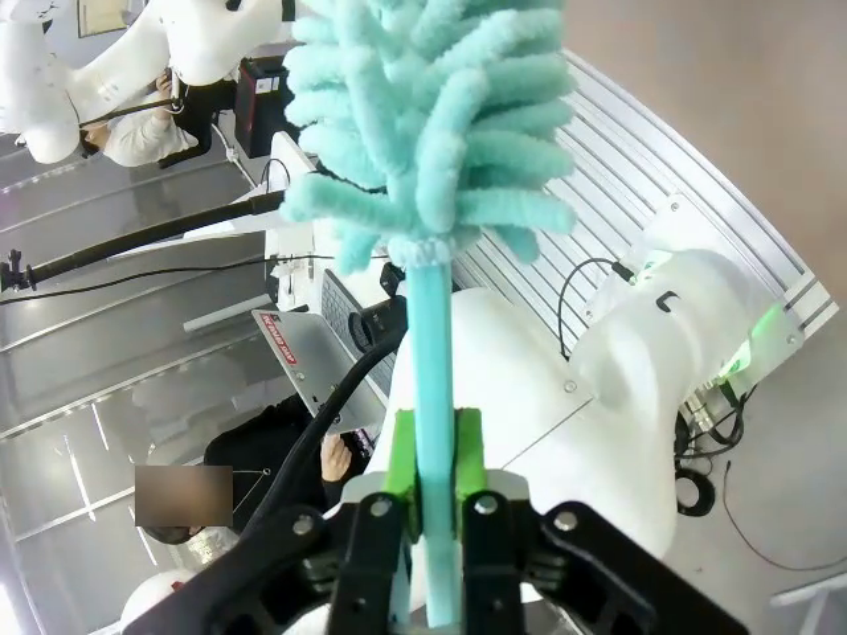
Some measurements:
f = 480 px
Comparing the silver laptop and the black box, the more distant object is the black box.
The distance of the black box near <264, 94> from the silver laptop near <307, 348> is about 1.533 m.
